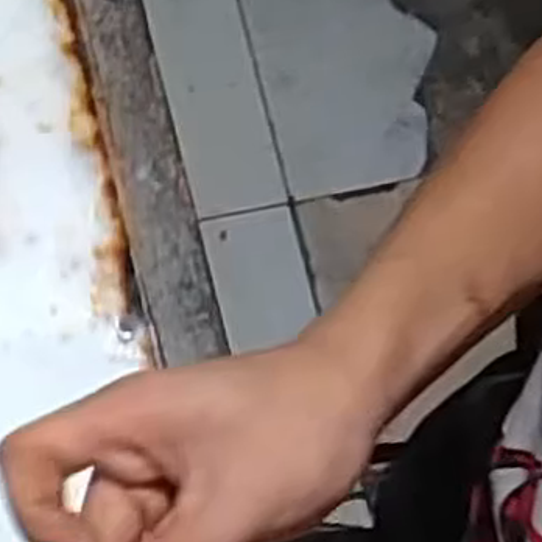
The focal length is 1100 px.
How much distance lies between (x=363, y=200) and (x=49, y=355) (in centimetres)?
101.2

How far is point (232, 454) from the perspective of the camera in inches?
12.94

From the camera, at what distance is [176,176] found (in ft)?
1.84

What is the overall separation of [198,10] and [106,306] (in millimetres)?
1097

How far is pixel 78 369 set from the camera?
51.1cm

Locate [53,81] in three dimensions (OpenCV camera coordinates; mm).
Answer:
(-109, -95, 546)

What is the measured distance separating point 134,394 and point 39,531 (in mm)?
47

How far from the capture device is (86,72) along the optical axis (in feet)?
1.82

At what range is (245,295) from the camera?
4.785ft

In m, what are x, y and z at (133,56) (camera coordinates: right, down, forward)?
(-0.073, -0.114, 0.576)

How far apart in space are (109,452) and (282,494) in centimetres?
5.2

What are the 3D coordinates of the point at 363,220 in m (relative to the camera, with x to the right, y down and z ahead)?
(0.124, -0.069, 1.477)

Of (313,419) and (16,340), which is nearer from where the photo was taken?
(313,419)

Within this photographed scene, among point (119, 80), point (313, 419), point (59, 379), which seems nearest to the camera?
point (313, 419)

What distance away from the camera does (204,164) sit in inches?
58.50

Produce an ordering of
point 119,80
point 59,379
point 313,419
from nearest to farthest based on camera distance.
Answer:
1. point 313,419
2. point 59,379
3. point 119,80

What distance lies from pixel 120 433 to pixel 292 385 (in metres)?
0.05

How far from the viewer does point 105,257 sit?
52.7cm

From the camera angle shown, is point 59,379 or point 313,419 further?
point 59,379

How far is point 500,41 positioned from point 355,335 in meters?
1.32

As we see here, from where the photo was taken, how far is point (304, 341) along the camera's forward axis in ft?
1.19

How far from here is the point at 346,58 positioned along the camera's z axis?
154.0 centimetres
